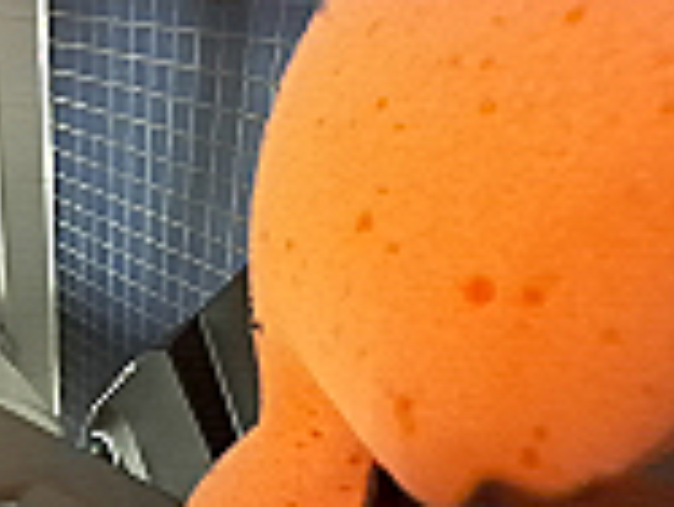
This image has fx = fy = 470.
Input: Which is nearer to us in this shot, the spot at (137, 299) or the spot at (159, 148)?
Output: When the spot at (137, 299) and the spot at (159, 148) are compared by distance to the camera, the closer is the spot at (159, 148).
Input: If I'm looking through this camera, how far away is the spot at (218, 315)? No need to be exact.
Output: From the viewpoint of this photo, the spot at (218, 315) is 48 centimeters away.
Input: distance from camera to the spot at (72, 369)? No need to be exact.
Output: The spot at (72, 369) lies at roughly 115 centimeters from the camera.
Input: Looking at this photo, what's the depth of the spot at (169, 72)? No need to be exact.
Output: The spot at (169, 72) has a depth from the camera of 77 centimeters.
